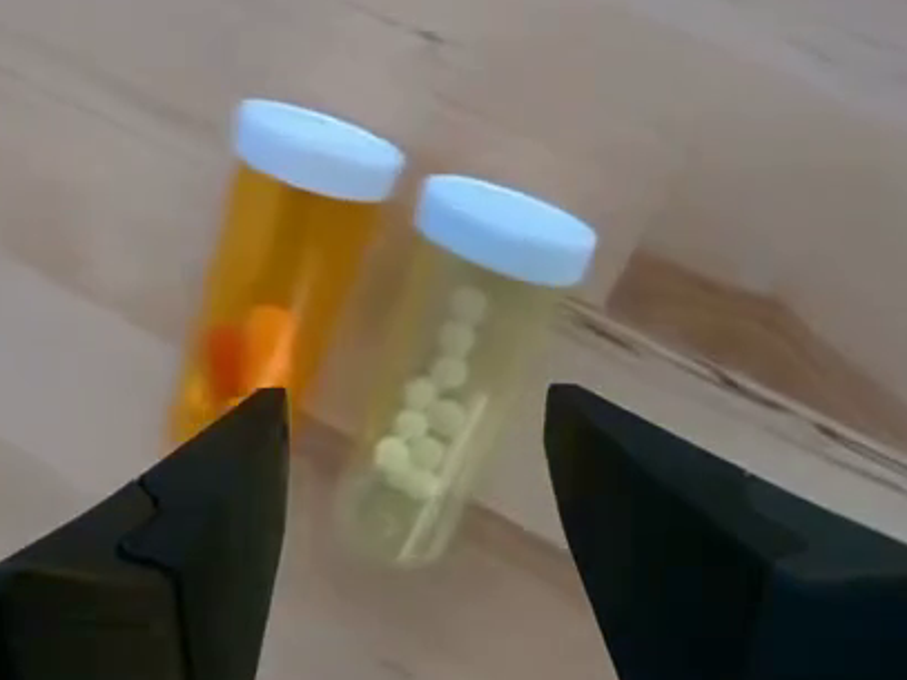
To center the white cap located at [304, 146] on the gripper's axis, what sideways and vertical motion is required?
0.8 inches to the left, 1.5 inches up.
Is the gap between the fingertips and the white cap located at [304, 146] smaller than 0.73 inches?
No.
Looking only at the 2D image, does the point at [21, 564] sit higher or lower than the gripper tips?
Lower.
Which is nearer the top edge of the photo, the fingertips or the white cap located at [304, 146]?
The white cap located at [304, 146].
